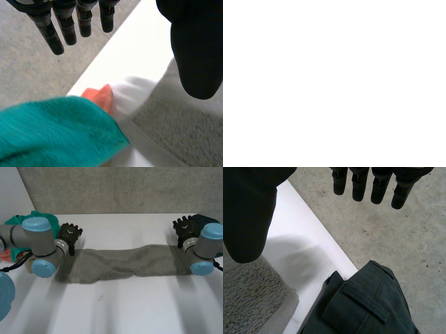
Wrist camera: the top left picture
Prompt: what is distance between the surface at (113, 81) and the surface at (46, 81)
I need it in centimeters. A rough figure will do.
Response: 31 centimeters

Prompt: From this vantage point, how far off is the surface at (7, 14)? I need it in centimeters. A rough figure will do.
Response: 42 centimeters

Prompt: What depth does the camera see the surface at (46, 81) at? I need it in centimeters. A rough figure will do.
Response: 50 centimeters

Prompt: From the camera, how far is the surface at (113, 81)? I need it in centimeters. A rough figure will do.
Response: 31 centimeters

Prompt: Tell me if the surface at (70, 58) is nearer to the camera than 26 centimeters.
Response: No

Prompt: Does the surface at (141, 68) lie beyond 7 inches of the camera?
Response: Yes

